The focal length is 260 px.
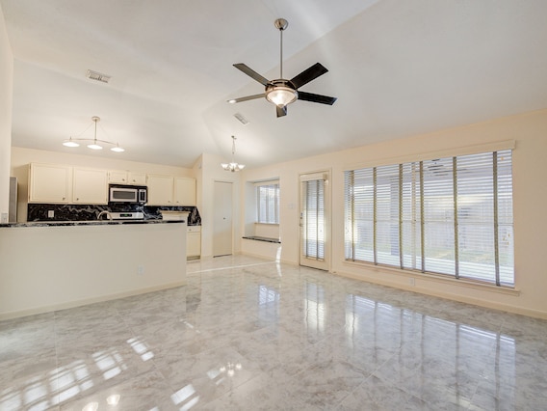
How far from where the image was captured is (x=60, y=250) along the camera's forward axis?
11.7ft

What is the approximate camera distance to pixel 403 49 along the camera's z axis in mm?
2834

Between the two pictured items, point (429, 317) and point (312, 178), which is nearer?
point (429, 317)

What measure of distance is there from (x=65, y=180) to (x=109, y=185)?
81 cm

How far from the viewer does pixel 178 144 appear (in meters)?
6.58

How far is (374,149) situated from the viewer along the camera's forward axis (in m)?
4.68

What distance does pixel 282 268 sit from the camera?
591 cm

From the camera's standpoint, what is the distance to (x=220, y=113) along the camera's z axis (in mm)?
5409

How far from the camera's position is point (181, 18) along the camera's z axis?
9.28 feet

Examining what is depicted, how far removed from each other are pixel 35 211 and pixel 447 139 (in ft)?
26.3

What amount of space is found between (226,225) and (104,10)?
555cm

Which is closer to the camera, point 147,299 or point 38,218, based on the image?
point 147,299

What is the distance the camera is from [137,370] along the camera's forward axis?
84.7 inches

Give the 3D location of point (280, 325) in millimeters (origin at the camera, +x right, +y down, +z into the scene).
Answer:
(91, 1363, 2956)

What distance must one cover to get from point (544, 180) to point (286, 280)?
398 centimetres

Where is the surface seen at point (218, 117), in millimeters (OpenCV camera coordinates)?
(-1155, -1866, 5573)

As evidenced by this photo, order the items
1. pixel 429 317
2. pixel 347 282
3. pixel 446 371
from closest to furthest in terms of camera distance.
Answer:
pixel 446 371
pixel 429 317
pixel 347 282

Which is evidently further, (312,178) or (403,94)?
(312,178)

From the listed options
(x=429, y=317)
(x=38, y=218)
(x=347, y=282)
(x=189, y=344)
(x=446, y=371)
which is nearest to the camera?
(x=446, y=371)

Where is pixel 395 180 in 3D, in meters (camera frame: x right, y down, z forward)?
(2.13, -0.43, 4.42)

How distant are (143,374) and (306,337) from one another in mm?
1477

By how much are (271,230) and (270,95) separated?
17.5 feet

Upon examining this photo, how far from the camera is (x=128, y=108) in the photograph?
5.05m
